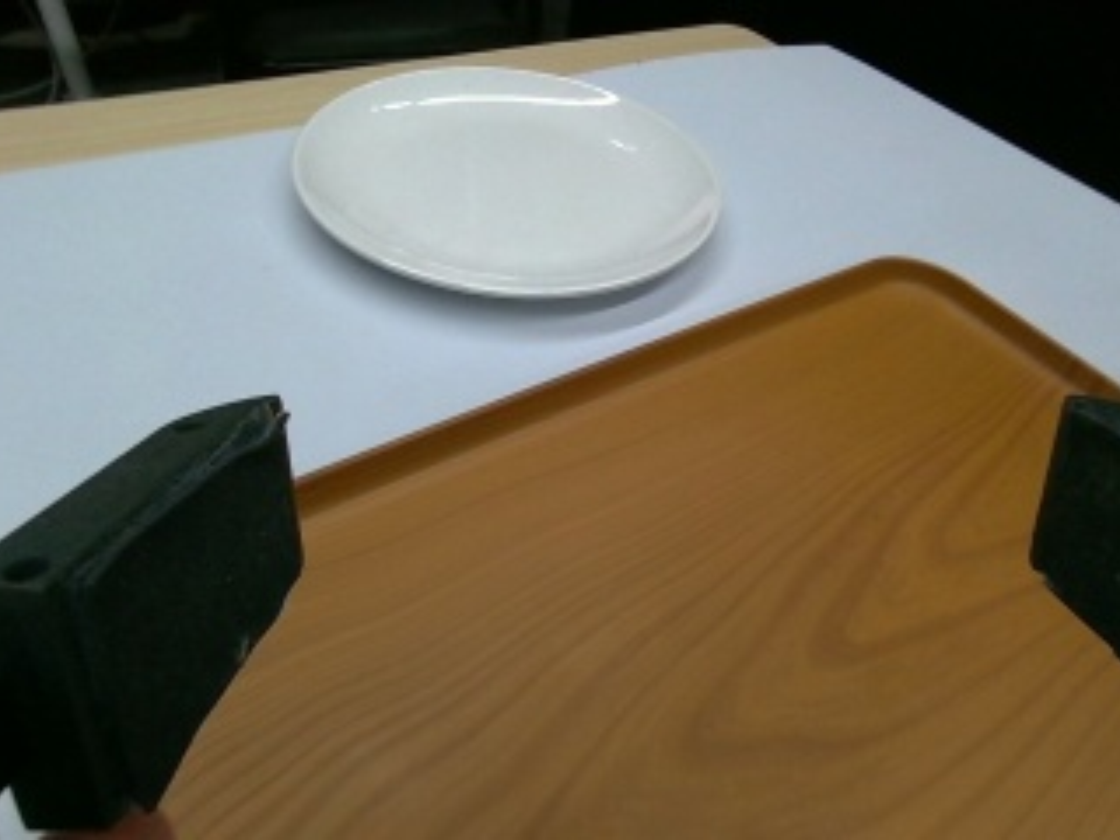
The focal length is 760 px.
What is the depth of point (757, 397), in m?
0.296
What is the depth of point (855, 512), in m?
0.264
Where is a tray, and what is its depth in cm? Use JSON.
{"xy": [747, 579], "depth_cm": 23.8}
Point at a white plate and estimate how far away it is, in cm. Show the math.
Location: (509, 173)
Edges: (295, 183), (719, 183)
Apparent size = 719 - 295 = 424 px
Physical size ~ 19.8 cm
Depth = focal length * physical size / apparent size = 760 * 19.8 / 424 = 35.5 cm
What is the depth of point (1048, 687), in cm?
22.9
